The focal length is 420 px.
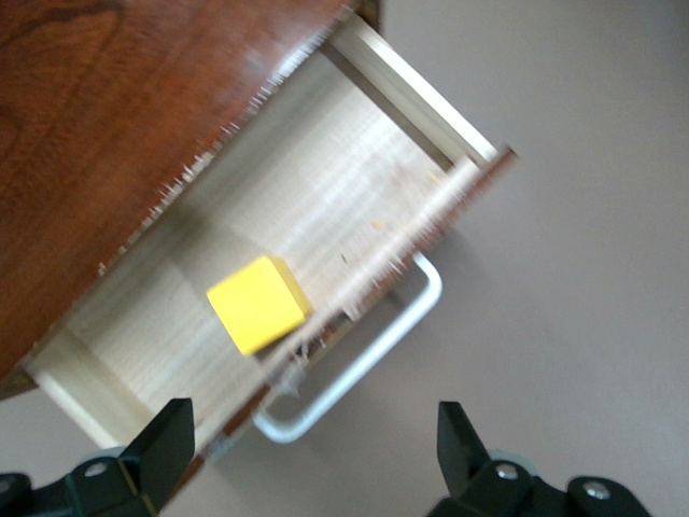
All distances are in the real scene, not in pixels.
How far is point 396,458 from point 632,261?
31.5 centimetres

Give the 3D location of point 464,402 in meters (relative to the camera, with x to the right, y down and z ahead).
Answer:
(0.121, 0.146, 0.427)

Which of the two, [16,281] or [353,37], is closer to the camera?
[16,281]

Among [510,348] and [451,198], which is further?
[510,348]

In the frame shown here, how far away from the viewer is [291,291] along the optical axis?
0.917ft

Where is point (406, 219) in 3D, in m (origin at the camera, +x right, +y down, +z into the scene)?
(0.045, -0.031, 0.319)

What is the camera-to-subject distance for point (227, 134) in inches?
9.33

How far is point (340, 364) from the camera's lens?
0.43 meters

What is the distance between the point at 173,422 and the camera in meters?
0.13

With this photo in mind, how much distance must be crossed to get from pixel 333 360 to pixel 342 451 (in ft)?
0.31

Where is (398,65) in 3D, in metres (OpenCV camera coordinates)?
(0.034, -0.129, 0.275)

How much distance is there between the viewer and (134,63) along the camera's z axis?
0.788ft

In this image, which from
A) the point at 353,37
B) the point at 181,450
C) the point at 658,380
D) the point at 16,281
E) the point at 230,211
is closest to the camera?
the point at 181,450

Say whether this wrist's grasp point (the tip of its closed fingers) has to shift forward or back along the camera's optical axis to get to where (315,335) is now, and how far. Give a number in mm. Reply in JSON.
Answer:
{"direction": "forward", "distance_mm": 109}

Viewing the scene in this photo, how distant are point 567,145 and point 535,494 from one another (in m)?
0.41

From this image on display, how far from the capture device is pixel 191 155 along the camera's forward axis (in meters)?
0.24

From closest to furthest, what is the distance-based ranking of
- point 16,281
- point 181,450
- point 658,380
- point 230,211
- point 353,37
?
point 181,450 < point 16,281 < point 353,37 < point 230,211 < point 658,380

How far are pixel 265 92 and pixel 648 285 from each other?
416mm

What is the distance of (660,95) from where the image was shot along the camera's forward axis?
42.5 cm

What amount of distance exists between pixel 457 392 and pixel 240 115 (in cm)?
33.8

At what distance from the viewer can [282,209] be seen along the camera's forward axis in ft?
1.06

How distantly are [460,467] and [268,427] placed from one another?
0.638 ft

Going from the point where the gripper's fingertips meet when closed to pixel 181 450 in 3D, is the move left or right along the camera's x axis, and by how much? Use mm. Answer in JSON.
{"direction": "left", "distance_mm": 45}

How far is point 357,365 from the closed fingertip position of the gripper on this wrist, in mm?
124

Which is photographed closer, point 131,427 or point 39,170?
point 39,170

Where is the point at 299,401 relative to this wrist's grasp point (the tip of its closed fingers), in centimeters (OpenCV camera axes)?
(-3.9, 8.8, 27.3)

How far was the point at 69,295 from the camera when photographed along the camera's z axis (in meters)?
0.24
